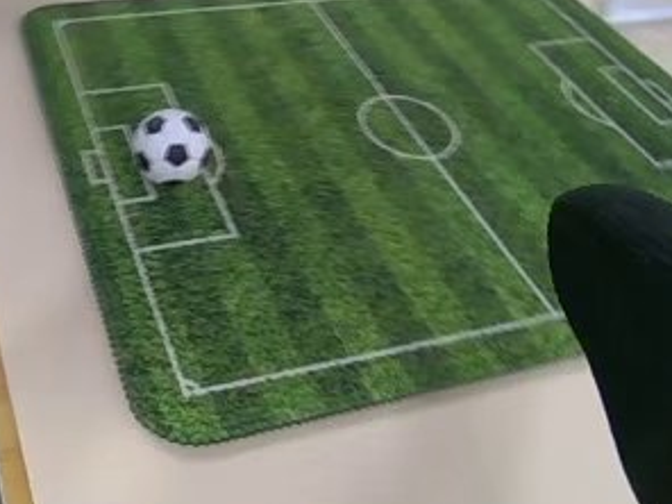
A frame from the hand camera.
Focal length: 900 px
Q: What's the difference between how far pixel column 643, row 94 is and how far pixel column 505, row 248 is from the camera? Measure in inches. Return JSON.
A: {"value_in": 3.0}
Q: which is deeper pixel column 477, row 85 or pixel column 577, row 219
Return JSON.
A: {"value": "pixel column 477, row 85"}
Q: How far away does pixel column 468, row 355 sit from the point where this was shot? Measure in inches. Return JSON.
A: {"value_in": 9.3}
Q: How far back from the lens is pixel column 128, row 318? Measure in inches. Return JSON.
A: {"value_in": 8.9}
